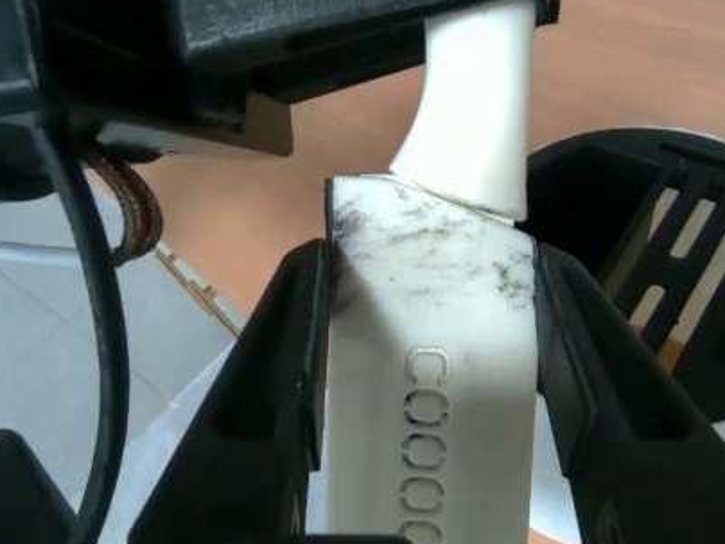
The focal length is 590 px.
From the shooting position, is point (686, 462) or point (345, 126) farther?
point (345, 126)

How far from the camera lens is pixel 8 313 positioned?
1036 mm

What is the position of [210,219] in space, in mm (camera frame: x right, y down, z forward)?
(-155, -54, 611)

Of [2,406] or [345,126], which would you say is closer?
[345,126]

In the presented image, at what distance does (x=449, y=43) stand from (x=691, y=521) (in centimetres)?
10.0

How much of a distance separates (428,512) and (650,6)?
69.0 cm

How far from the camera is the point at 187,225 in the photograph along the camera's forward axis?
2.017 feet

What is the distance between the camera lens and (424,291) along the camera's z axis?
123 mm

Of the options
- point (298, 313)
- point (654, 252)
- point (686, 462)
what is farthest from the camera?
point (654, 252)

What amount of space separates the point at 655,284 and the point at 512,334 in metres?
0.131

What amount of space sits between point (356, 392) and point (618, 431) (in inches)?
2.18

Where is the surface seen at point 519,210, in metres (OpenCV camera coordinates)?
(0.034, -0.013, 0.127)

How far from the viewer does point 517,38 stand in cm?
12.6

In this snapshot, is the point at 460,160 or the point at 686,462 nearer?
the point at 686,462

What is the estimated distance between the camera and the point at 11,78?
0.097m

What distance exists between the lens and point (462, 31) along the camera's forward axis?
0.413ft

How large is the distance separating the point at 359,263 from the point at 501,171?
0.036 meters

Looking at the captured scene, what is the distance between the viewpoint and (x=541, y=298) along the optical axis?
0.117 m

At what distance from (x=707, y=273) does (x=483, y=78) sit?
14.8 centimetres

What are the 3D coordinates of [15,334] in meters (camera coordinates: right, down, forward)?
(-0.614, 0.111, 1.062)

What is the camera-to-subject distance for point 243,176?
637mm

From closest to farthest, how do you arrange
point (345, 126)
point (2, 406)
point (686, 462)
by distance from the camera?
point (686, 462) → point (345, 126) → point (2, 406)

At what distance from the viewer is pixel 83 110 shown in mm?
108
